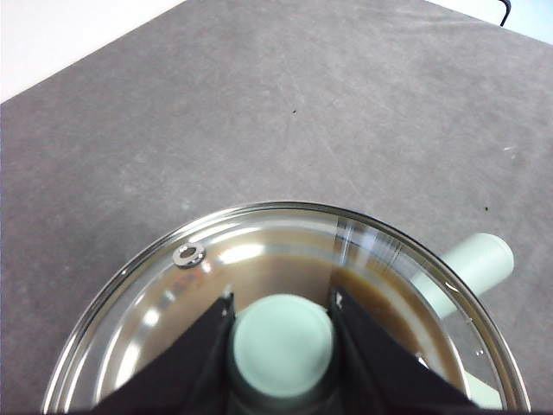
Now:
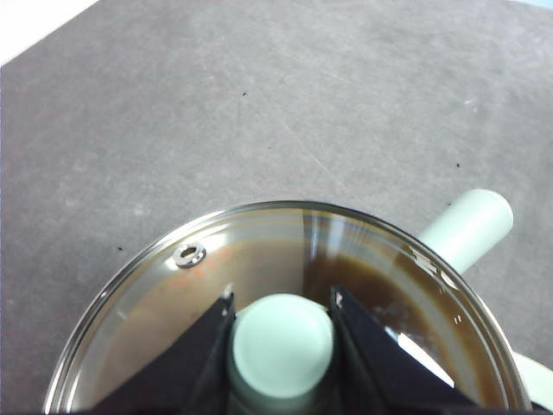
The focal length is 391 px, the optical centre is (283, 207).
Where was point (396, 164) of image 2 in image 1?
[426, 198]
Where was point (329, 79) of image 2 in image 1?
[376, 108]
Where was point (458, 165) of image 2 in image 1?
[486, 209]
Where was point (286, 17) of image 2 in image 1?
[344, 43]
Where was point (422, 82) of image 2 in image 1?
[466, 123]
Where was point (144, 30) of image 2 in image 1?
[213, 40]
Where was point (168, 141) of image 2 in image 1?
[220, 146]
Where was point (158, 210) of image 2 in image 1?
[202, 207]
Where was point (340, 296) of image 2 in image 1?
on the gripper
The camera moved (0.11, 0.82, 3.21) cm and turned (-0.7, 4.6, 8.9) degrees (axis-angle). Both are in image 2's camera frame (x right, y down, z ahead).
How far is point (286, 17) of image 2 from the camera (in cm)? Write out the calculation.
Match in image 1: (344, 43)
Lens distortion: small
With the camera's turn undone = (344, 43) rotated by (0.7, -4.6, -8.9) degrees = (286, 33)
Disparity in y = 33 - 17 = 16 px
Pixels from centre = 33 - 207 = -174 px
Depth = (focal length * move down - pixels from centre * move ahead) / disparity = (391 * 0.82 - (-174) * 3.21) / 16 = (320.62 - (-558.54)) / 16 = 879.16 / 16 = 54.9 cm
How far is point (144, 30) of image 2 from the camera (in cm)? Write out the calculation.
Match in image 1: (213, 40)
Lens distortion: small
With the camera's turn undone = (213, 40) rotated by (0.7, -4.6, -8.9) degrees = (153, 46)
Disparity in y = 46 - 30 = 16 px
Pixels from centre = 46 - 207 = -161 px
Depth = (focal length * move down - pixels from centre * move ahead) / disparity = (391 * 0.82 - (-161) * 3.21) / 16 = (320.62 - (-516.81)) / 16 = 837.43 / 16 = 52.3 cm
